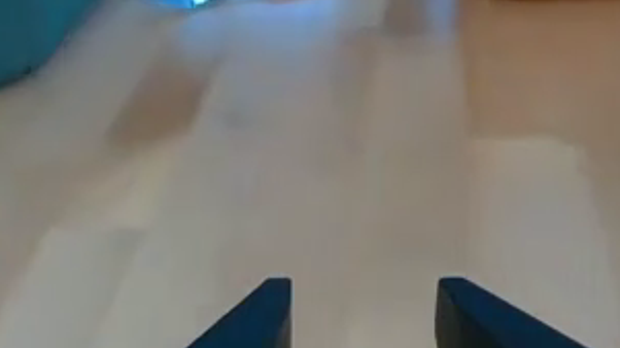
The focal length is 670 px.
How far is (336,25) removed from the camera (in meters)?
0.411

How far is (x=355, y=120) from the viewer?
33.3cm

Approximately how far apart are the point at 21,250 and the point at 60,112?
0.367 ft

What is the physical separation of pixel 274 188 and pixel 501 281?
0.109 meters

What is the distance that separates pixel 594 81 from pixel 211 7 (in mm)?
253

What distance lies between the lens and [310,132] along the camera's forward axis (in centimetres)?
33.1

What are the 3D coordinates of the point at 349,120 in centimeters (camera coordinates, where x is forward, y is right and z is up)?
(33.4, 1.9, 2.7)

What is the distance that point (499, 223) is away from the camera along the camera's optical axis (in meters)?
0.265

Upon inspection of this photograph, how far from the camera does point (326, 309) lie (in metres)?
0.243

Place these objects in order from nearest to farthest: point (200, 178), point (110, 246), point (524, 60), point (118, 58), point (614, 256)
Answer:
point (614, 256), point (110, 246), point (200, 178), point (524, 60), point (118, 58)

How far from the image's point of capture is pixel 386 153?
0.309 meters

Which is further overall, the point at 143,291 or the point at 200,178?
the point at 200,178

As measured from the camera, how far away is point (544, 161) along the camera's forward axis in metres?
0.289

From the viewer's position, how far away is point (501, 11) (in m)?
0.397

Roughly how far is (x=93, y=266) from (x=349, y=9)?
236 mm

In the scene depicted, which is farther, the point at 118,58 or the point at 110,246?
the point at 118,58

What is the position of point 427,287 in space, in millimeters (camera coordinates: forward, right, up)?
(244, 43, -42)

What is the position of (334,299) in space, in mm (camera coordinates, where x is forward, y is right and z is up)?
(246, 9, -46)

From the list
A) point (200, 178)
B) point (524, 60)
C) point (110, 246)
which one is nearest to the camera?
point (110, 246)

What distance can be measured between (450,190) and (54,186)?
0.620 feet

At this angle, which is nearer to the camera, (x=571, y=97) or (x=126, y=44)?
(x=571, y=97)

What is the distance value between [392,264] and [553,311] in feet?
0.196

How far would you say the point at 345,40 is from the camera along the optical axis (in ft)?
1.299
